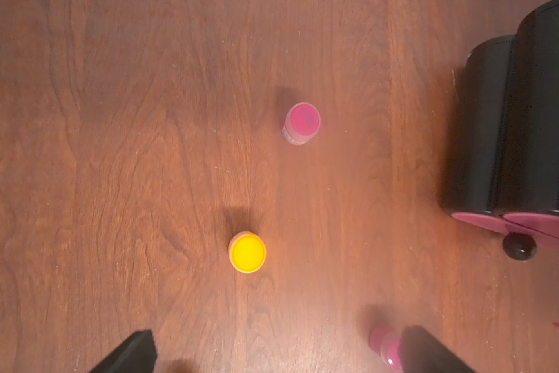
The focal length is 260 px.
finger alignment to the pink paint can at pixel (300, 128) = 1.8 cm to the right and 1.7 cm up.
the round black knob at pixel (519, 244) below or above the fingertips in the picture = Above.
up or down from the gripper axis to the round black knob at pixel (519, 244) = Down.
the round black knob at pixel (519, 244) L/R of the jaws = Right.
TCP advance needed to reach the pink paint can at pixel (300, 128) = 18.7 cm.
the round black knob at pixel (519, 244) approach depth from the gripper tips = 16.9 cm.
